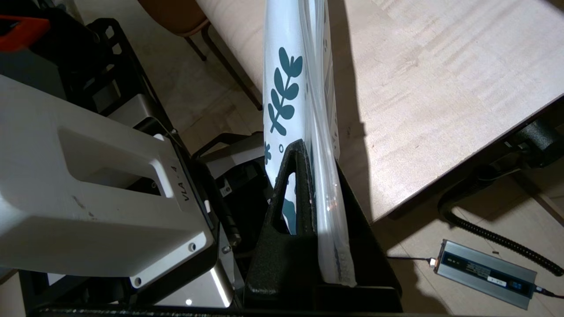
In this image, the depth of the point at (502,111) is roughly 20.4 centimeters.
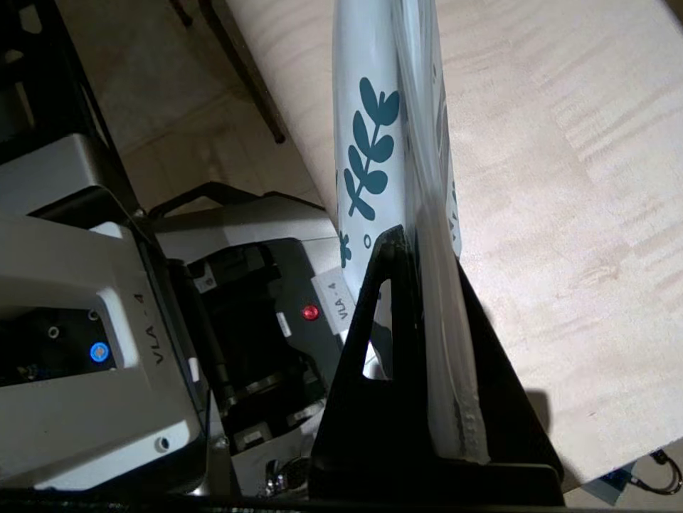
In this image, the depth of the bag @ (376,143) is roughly 12.8 centimeters.
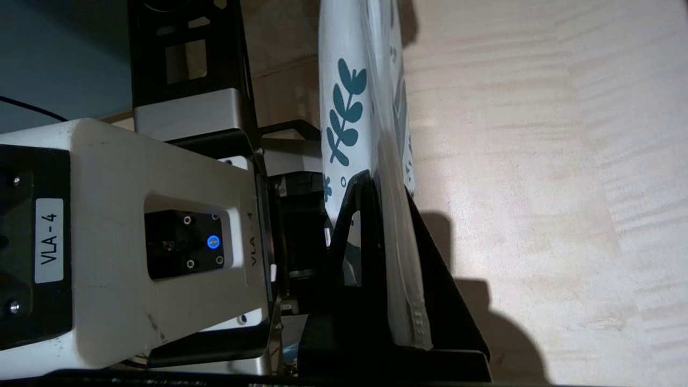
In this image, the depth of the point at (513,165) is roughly 24.7 centimeters.
